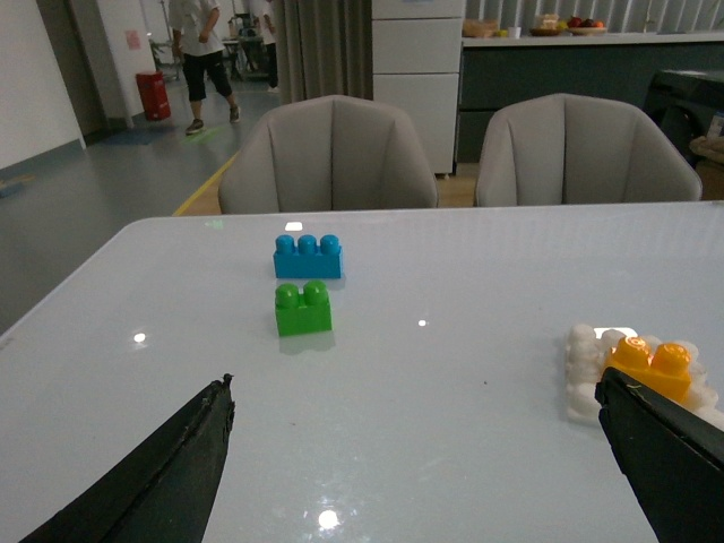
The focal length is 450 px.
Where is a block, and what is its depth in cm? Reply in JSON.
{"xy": [302, 260], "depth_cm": 63.7}
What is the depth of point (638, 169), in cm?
103.3
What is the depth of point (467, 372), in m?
0.475
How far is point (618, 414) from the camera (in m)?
0.092
